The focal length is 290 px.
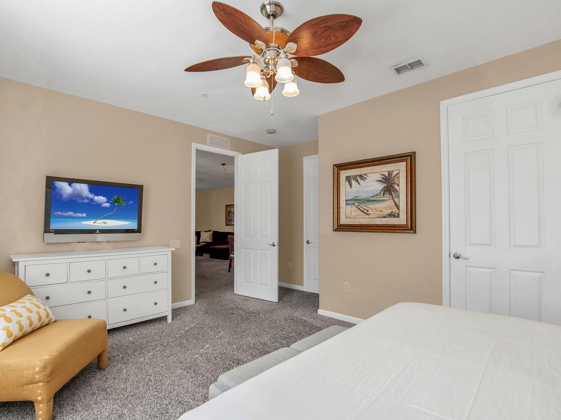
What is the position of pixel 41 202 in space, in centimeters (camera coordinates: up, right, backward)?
(7, -242, -298)

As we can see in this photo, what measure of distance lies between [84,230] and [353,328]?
308 centimetres

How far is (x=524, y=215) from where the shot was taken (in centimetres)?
238

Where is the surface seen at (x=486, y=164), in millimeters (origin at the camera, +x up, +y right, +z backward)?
(396, 1788, -2549)

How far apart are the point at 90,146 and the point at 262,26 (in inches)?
95.6

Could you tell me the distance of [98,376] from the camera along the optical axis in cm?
220

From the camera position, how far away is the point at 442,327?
1.47 meters

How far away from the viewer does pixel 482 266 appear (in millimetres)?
2555

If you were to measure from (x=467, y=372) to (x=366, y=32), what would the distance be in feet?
7.27

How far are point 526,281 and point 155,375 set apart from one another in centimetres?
300

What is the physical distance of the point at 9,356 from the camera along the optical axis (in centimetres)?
165

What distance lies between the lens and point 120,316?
3.06 meters

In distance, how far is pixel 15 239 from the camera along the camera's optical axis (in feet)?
9.29

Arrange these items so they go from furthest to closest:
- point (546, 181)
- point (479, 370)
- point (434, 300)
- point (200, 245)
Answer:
point (200, 245), point (434, 300), point (546, 181), point (479, 370)

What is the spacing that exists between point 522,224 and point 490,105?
41.2 inches

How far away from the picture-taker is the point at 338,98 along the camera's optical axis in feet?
10.9

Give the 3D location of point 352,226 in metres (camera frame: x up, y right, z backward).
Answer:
(-0.19, 0.83, -3.39)

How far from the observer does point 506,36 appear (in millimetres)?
2232

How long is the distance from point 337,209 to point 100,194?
107 inches

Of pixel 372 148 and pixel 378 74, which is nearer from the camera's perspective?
pixel 378 74

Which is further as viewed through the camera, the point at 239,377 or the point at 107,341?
the point at 107,341

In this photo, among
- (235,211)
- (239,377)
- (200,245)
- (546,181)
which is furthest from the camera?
(200,245)
